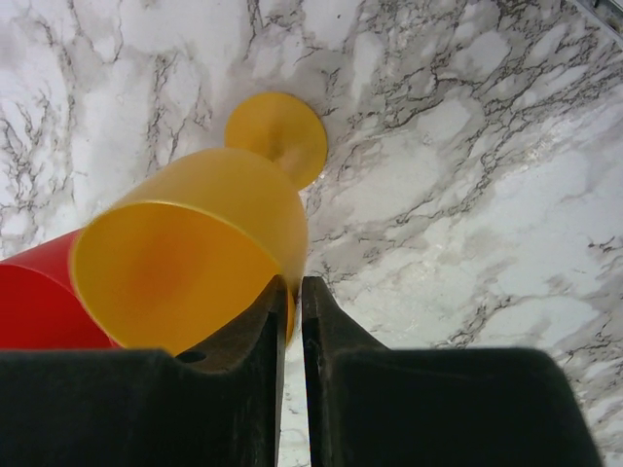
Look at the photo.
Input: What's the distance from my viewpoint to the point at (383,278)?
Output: Somewhere near 0.306 m.
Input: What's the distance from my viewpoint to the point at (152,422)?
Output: Somewhere near 0.032 m.
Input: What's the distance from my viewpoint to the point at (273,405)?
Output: Somewhere near 0.090 m.
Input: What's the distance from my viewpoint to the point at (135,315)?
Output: Somewhere near 0.151 m.
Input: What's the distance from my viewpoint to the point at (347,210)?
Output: Somewhere near 0.290 m.
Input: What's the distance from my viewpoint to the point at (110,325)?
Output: Somewhere near 0.141 m.
